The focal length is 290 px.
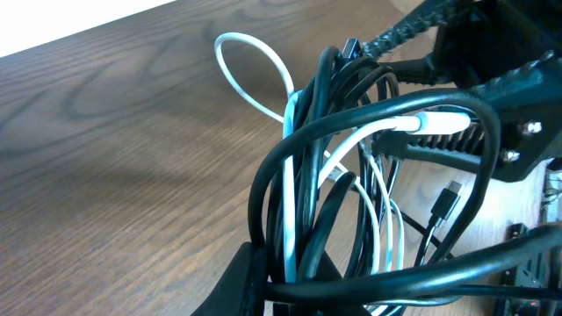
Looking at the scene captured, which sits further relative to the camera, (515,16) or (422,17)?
(422,17)

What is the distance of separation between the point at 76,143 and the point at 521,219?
2.605 ft

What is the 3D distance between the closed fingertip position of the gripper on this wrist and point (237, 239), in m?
0.275

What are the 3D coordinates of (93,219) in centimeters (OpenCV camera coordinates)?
(-20.7, 6.6, 30.8)

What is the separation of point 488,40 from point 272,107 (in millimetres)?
336

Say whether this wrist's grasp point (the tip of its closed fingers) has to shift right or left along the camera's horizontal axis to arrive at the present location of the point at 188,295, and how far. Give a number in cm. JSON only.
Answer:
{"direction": "left", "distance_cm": 10.3}

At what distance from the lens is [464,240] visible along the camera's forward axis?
50.0cm

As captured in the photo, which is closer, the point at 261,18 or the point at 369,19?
the point at 261,18

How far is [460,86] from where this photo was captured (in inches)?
7.51

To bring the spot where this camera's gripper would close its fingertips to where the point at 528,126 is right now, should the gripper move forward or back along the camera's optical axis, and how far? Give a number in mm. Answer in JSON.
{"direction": "forward", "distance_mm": 22}

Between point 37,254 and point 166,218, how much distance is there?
4.80 inches

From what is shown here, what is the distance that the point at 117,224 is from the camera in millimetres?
314

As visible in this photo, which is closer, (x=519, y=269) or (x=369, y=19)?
(x=519, y=269)

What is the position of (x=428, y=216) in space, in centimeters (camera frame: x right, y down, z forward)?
(25.4, 10.1, 49.3)

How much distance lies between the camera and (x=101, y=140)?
0.347m

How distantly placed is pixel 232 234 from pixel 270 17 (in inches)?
17.10

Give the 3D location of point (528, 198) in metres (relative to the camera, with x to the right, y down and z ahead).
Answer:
(0.544, 0.090, 0.627)

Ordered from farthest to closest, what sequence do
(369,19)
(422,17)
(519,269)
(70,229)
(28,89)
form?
(369,19) > (519,269) > (28,89) > (70,229) > (422,17)

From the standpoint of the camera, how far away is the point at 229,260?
34.2 centimetres

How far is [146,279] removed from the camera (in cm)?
30.2

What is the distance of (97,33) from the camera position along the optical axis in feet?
1.336

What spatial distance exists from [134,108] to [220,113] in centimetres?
11.5

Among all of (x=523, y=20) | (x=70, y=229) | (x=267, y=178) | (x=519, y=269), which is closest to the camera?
(x=267, y=178)

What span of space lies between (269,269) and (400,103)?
59mm

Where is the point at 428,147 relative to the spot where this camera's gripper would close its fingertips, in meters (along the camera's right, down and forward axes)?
(0.078, -0.040, 0.054)

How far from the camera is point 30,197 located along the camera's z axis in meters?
0.295

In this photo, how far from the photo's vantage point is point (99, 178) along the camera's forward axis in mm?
328
